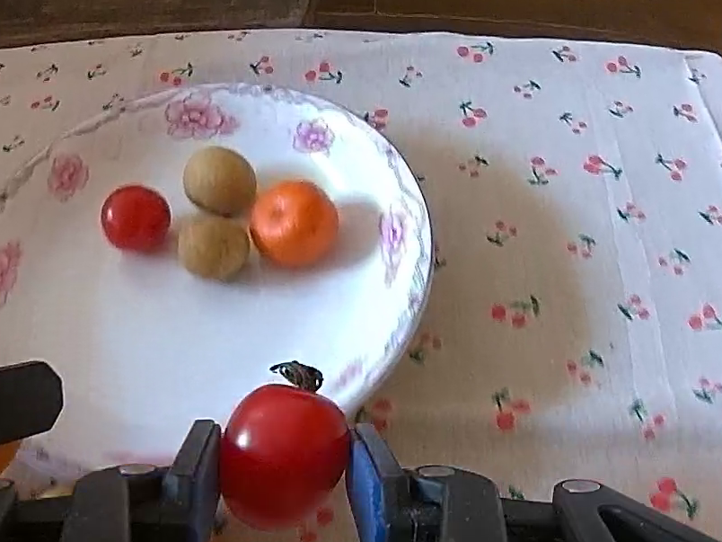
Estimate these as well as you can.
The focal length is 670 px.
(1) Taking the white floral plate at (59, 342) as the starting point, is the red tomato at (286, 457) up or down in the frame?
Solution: Down
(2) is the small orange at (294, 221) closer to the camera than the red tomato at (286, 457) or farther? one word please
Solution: Farther
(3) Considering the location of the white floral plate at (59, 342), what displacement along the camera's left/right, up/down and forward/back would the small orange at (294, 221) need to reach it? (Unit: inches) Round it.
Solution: Left by 4 inches / down by 2 inches / forward by 0 inches
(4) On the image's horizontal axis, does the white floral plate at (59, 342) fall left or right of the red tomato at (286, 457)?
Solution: Left
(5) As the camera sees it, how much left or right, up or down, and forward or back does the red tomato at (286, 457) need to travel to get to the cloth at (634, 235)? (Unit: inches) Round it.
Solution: Right by 6 inches / up by 2 inches / forward by 5 inches
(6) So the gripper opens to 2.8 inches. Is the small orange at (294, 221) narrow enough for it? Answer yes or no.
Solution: Yes
